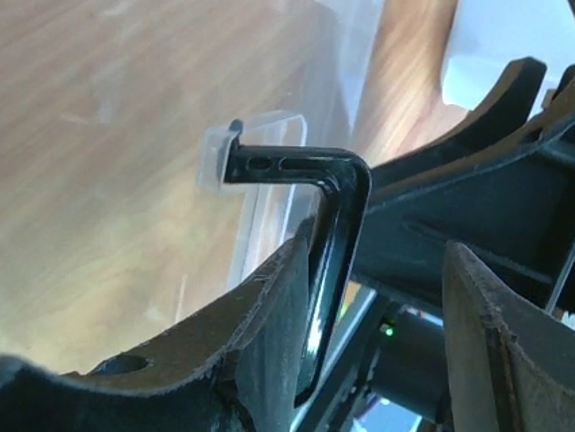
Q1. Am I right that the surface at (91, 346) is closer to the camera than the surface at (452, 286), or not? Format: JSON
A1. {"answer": false}

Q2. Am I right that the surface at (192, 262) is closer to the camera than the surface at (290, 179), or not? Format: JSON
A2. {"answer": false}

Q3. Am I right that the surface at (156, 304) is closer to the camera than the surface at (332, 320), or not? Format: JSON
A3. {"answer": false}

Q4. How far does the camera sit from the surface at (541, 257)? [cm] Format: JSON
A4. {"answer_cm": 17.8}

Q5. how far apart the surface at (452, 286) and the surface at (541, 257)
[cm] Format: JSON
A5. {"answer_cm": 7.2}

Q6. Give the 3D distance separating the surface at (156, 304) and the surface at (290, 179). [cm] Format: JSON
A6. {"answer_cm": 7.0}

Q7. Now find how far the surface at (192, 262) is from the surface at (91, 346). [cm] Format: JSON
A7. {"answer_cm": 4.0}

